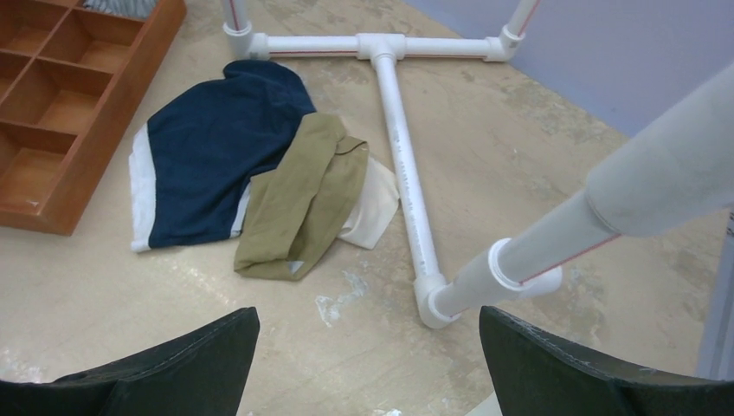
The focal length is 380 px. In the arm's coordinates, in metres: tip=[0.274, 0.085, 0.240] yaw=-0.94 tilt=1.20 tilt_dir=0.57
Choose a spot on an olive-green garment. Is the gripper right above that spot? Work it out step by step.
Olive-green garment: pixel (304, 194)
Going straight down, the gripper lands at: (335, 360)
Error right in the picture ≈ -0.038 m
Error up in the picture ≈ 0.158 m
Picture right, in the arm's axes = (cos(yaw), sin(yaw)) = (cos(-0.94), sin(-0.94)) = (0.590, -0.808)
Picture up, in the arm's axes = (-sin(yaw), cos(yaw)) = (0.808, 0.590)
Move = error right · picture right + error up · picture up = -0.038 · (0.590, -0.808) + 0.158 · (0.808, 0.590) = (0.105, 0.124) m
New position = tip + move = (0.274, 0.085) + (0.105, 0.124) = (0.379, 0.209) m
Distance to move = √(0.105² + 0.124²) = 0.162 m
Lined up (within 0.02 m)? 0.162 ≥ 0.02, so no
